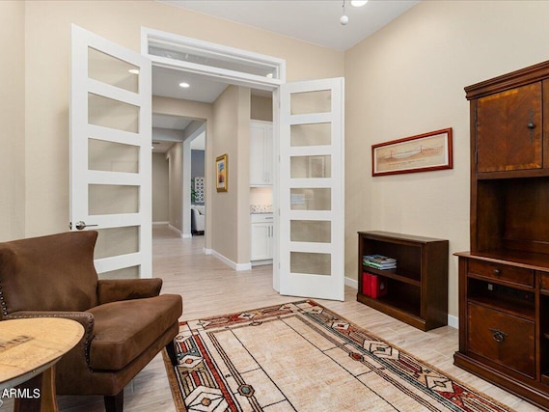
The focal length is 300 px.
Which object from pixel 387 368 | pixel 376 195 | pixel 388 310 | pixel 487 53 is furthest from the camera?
pixel 376 195

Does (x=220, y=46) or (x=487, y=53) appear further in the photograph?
(x=220, y=46)

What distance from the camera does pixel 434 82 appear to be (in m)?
2.86

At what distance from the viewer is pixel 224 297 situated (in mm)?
3532

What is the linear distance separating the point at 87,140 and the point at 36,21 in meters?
1.13

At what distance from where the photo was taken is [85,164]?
233 cm

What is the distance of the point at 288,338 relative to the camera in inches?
97.4

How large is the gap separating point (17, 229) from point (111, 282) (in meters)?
0.95

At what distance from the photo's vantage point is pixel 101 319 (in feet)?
5.54

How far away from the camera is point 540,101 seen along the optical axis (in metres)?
1.78

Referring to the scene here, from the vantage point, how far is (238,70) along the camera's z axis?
3571 mm

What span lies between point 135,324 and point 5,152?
1.62 m

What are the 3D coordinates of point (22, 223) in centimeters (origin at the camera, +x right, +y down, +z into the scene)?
(-198, 14, 243)

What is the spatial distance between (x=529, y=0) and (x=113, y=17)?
341cm

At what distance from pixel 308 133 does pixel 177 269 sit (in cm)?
303

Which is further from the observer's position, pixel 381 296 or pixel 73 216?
pixel 381 296

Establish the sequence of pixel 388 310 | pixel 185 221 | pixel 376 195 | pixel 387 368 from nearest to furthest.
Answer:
pixel 387 368 → pixel 388 310 → pixel 376 195 → pixel 185 221

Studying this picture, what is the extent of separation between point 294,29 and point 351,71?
3.06 ft

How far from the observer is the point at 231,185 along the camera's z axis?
5.17m

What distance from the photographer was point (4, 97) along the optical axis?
2124 mm

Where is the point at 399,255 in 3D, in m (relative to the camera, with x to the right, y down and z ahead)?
(1.35, 0.53, 3.24)

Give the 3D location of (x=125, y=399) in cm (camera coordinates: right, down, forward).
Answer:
(-85, 112, 176)
